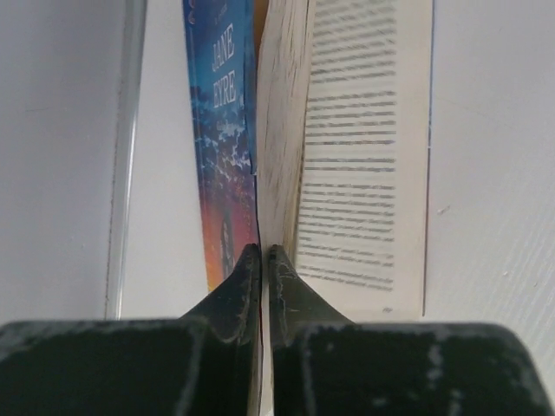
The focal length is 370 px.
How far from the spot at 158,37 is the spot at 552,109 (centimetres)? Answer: 25.4 centimetres
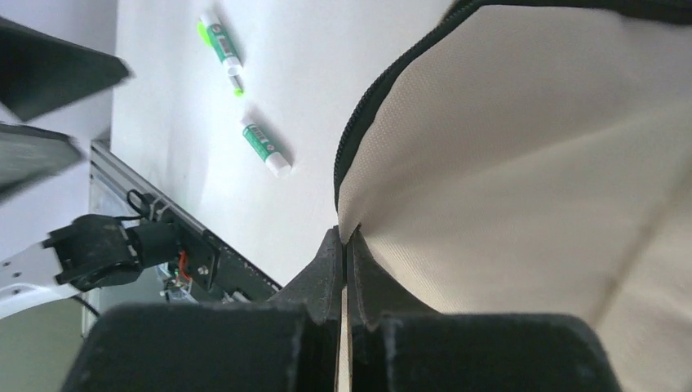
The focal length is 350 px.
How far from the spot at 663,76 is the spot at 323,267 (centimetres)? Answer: 22.4 centimetres
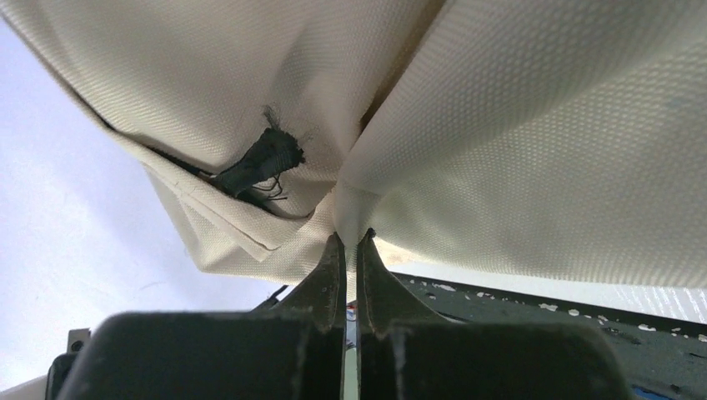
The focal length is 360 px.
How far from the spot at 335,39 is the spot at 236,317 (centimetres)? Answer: 10.4 centimetres
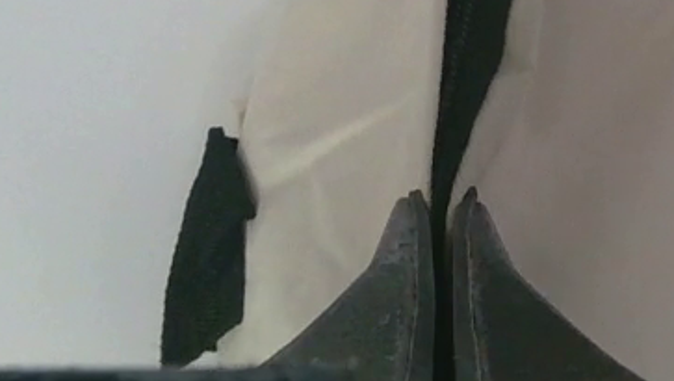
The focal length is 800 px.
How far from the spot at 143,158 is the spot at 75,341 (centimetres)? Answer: 5.7 centimetres
